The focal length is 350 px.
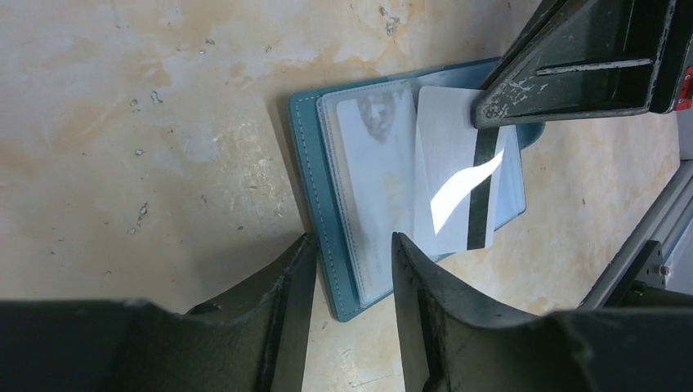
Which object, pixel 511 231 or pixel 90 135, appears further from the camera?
pixel 511 231

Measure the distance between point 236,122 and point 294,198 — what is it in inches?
1.51

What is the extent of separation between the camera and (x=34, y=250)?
0.335ft

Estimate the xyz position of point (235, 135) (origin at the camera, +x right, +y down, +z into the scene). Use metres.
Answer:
(-0.044, -0.023, 0.134)

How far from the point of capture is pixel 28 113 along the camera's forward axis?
100 mm

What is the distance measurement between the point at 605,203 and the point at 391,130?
11.31 inches

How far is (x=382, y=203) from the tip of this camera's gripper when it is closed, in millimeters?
27

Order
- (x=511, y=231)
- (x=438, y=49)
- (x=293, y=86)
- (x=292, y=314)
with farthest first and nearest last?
(x=511, y=231) → (x=438, y=49) → (x=293, y=86) → (x=292, y=314)

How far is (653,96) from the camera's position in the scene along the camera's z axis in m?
0.161

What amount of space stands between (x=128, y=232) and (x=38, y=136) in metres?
0.037

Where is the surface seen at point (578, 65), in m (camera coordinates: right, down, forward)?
(0.105, -0.060, 0.162)

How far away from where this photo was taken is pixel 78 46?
0.106 metres

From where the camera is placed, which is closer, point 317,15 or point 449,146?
point 317,15

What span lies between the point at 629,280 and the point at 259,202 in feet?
1.312

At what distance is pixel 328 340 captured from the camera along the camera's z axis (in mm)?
162

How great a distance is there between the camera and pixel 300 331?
0.103 metres

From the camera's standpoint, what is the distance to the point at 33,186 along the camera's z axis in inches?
3.98

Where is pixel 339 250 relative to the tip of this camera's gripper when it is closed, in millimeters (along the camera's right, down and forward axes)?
(-6, 4, 4)

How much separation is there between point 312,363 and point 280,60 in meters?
0.132

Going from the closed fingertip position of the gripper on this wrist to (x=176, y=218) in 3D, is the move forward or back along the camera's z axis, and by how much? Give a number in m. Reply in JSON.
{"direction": "back", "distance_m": 0.026}

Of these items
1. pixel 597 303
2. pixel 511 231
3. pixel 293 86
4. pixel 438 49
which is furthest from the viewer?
pixel 597 303

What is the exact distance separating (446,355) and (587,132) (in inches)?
12.74

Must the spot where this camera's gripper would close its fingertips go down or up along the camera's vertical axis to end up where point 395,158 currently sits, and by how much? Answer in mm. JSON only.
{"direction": "up", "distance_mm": 37}

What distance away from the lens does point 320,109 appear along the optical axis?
0.145 meters

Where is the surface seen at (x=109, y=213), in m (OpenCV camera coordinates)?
(-0.078, 0.006, 0.112)

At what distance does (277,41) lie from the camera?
0.141 m

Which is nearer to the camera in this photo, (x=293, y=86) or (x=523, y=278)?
(x=293, y=86)
